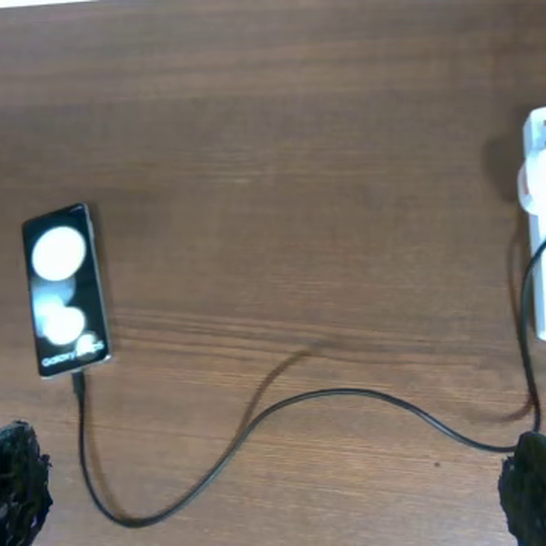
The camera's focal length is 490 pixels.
Test item: indicate whether the phone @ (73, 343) is located left or right of the gripper.
a. right b. left
Answer: b
Is the gripper going to be short of the phone even after moving 57 centimeters in the direction it points?
a. No b. Yes
Answer: a
